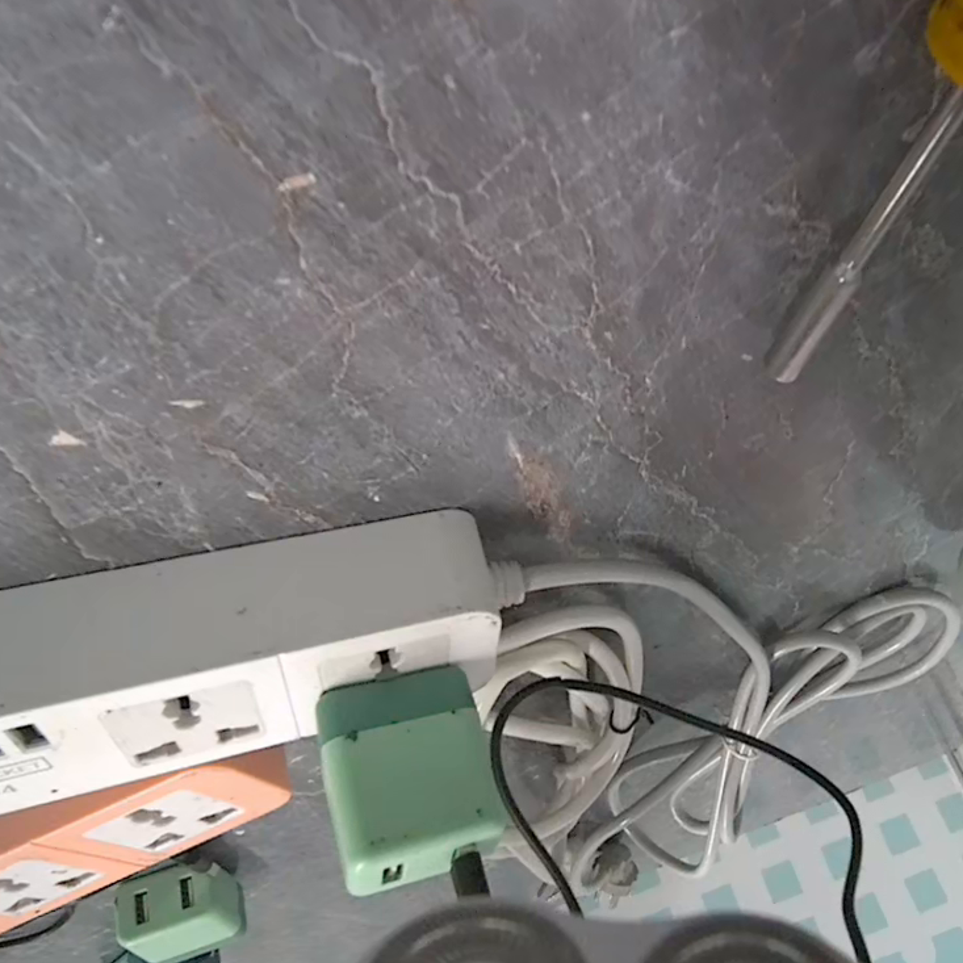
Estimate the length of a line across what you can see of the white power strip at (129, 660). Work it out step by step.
Actual size: about 5.3 cm
Opposite edges: (113, 570), (150, 776)
Size in pixels = sqrt((150 - 113)^2 + (776 - 570)^2) = 209 px
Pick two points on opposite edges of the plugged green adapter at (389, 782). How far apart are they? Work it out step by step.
Actual size: about 4.0 cm
Opposite edges: (329, 796), (486, 760)
Size in pixels = sqrt((486 - 329)^2 + (796 - 760)^2) = 161 px
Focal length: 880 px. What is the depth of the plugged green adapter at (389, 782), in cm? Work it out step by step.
Distance = focal length * actual size / size in pixels = 880 * 4.0 / 161 = 21.9 cm
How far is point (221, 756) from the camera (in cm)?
24.2
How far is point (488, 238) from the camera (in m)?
0.172
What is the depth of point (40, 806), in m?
0.246
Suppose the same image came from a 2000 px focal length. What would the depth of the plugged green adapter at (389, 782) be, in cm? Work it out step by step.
Distance = focal length * actual size / size in pixels = 2000 * 4.0 / 161 = 49.7 cm
